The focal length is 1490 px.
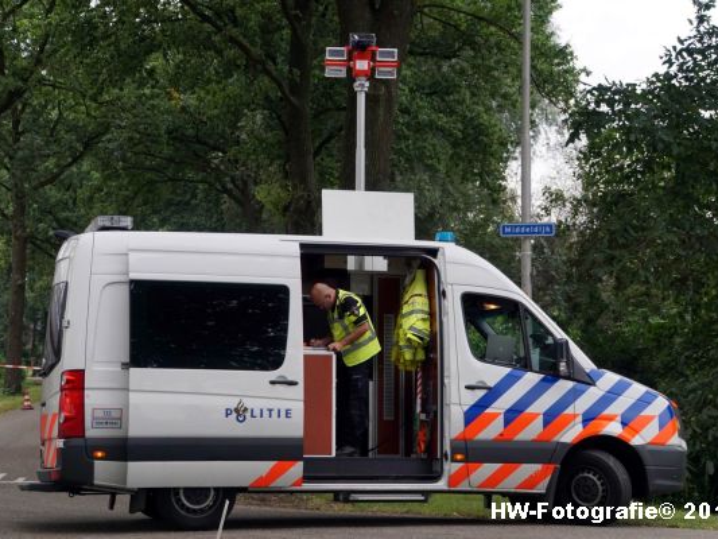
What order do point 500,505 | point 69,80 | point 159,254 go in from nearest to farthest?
point 159,254
point 500,505
point 69,80

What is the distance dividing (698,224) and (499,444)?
7.80 metres

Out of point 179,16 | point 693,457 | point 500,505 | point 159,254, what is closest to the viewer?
point 159,254

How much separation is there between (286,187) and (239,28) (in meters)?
3.07

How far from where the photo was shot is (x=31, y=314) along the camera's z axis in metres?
77.2

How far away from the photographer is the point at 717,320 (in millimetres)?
21025

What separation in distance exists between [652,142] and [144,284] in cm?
924

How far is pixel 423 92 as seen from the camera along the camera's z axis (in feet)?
108

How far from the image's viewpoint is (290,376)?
12216mm

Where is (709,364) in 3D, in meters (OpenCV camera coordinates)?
(4.82, 1.31, 20.56)

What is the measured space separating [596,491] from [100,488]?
14.2 ft

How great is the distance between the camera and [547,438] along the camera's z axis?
12.9 metres

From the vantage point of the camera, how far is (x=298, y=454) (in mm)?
12224

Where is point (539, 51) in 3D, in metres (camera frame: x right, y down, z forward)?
(3.60, -4.34, 29.78)

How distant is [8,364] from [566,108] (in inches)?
1265

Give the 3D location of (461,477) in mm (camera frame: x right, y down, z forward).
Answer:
(870, 1769, 12684)

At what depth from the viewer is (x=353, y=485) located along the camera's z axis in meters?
12.5

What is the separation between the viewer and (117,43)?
25011mm

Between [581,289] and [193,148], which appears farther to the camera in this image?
[193,148]

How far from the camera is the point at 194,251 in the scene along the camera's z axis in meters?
12.1

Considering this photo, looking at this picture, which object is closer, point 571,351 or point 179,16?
point 571,351

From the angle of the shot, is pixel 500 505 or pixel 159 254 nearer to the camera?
pixel 159 254

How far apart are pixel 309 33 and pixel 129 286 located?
1348 centimetres
